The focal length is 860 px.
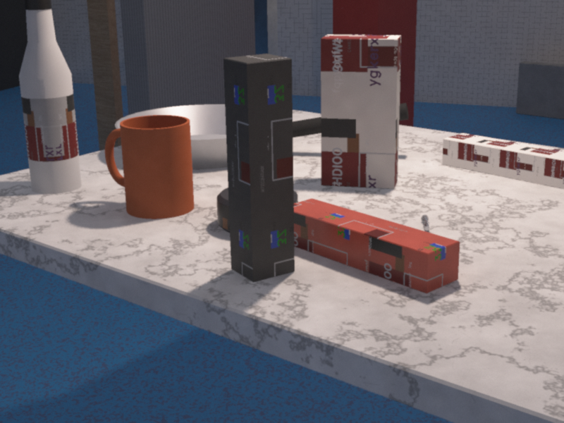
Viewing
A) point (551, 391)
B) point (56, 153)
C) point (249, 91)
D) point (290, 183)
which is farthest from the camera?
point (56, 153)

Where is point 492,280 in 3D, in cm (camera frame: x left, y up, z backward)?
(-18.4, -6.0, -75.1)

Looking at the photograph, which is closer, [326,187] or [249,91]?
[249,91]

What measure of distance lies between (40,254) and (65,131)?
202 millimetres

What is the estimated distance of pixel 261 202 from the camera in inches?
29.03

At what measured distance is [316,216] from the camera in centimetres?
81.2

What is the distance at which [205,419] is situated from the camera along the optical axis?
1.680 m

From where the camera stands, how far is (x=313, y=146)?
1.232 m

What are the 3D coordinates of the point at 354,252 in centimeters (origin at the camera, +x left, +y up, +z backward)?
(-6.6, -3.7, -77.8)

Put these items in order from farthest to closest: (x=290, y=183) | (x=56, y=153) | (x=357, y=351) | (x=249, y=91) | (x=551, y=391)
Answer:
1. (x=56, y=153)
2. (x=290, y=183)
3. (x=249, y=91)
4. (x=357, y=351)
5. (x=551, y=391)

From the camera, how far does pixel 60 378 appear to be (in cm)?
184.6

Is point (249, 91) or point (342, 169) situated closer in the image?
point (249, 91)

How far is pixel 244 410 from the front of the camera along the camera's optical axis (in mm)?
1707

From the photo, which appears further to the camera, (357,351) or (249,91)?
(249,91)

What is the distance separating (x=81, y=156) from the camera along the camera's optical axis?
1.199 metres

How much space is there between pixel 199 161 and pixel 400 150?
288 mm

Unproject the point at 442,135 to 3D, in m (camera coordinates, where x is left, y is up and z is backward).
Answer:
(-0.240, 0.114, -1.286)

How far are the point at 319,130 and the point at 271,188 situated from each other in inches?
17.17

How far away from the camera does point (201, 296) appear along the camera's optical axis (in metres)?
0.728

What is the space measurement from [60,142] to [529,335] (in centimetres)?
60.5

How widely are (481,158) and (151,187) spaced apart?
1.394 feet

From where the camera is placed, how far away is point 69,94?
1012 mm

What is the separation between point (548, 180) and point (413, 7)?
1.964 metres
